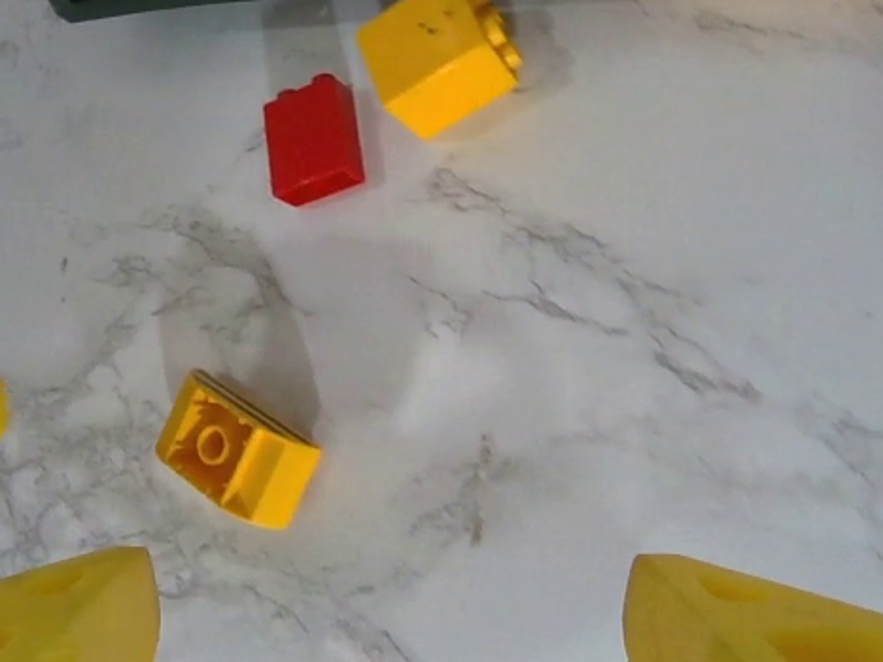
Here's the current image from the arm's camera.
Query: Should the gripper move to the right or to the left in order to pull away from the red lego at pixel [314, 146]?
Result: Right.
Query: Do your fingertips sit left of the yellow brick at pixel [439, 55]?
Result: Yes.
